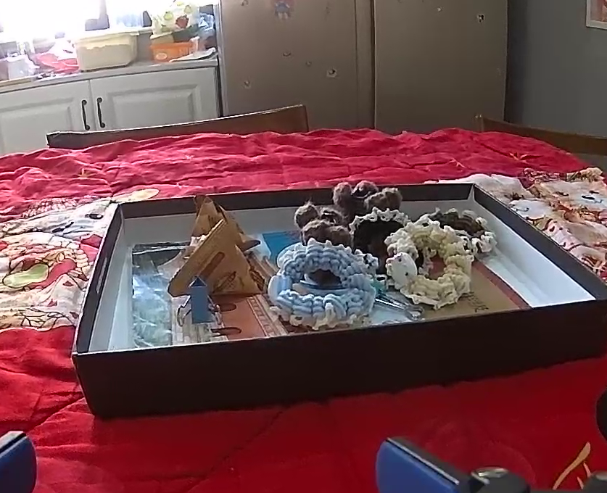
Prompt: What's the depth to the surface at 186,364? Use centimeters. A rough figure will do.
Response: 25 cm.

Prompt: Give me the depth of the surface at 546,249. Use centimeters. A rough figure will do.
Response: 38 cm.

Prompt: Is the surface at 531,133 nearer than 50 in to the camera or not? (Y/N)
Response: Y.

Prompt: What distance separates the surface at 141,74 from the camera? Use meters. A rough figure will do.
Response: 1.80 m.

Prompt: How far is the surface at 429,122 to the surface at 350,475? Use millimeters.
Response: 1563 mm.

